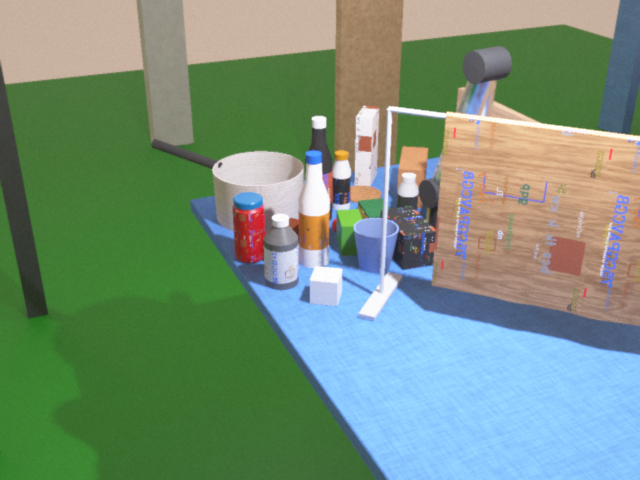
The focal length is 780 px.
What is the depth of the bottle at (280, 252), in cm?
149.8
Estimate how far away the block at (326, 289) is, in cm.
143.0
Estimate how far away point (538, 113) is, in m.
4.991
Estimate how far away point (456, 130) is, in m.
1.243
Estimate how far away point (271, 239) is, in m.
1.435
